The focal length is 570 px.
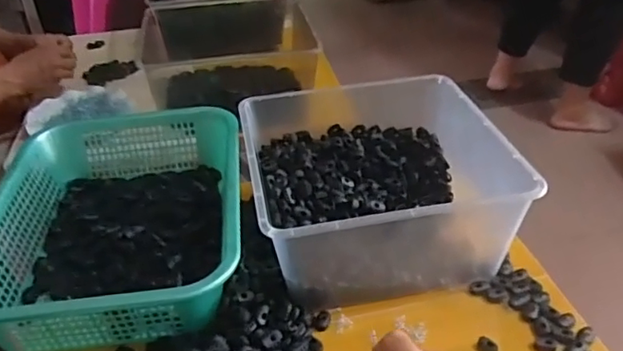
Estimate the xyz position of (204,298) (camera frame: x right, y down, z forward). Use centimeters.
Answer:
(-11.1, 12.7, 58.8)

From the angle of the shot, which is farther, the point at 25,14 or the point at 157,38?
the point at 25,14

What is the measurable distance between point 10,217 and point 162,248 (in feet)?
0.620

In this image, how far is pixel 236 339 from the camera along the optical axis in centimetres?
57.4

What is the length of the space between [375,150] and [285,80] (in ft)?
1.168

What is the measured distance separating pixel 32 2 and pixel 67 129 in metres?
1.759

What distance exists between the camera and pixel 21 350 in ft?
1.957

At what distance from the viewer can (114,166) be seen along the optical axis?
34.23 inches

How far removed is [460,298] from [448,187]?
186 mm

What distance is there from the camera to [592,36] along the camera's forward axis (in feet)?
5.799

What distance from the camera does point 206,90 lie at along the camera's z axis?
104.5 cm

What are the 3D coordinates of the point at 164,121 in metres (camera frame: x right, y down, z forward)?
(-0.224, -0.082, 0.865)

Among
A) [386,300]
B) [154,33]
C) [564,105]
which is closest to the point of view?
[386,300]

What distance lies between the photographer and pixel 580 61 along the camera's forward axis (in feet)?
5.956

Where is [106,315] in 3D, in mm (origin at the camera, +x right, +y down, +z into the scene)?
(-209, 142, 577)

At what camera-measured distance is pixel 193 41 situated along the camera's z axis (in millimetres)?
1535

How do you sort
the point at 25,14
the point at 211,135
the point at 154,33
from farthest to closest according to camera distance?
the point at 25,14 → the point at 154,33 → the point at 211,135

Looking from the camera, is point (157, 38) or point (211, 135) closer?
point (211, 135)

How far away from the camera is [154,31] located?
1.129 meters

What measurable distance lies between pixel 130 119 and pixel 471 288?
543 mm

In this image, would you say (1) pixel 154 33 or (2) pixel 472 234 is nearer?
(2) pixel 472 234

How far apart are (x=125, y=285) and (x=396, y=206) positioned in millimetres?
355

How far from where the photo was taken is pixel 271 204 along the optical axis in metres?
0.676
